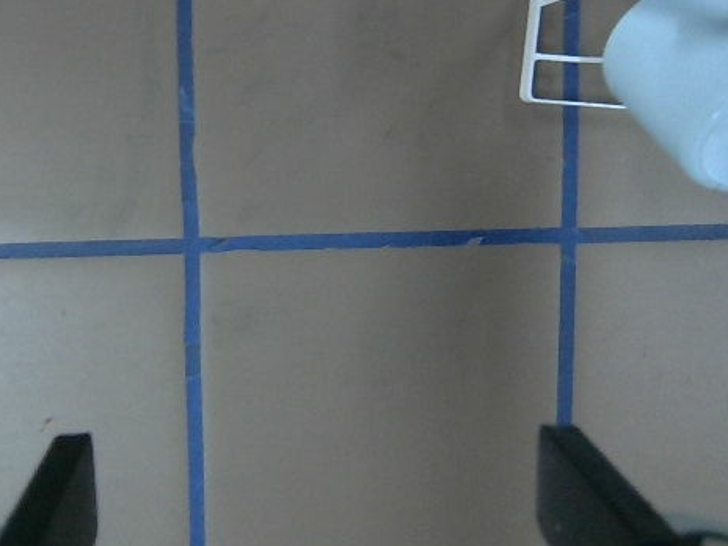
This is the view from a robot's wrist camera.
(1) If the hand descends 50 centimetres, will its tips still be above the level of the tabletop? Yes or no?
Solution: No
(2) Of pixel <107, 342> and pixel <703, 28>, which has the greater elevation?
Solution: Pixel <703, 28>
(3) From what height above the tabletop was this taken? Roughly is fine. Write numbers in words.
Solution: Forty-five centimetres
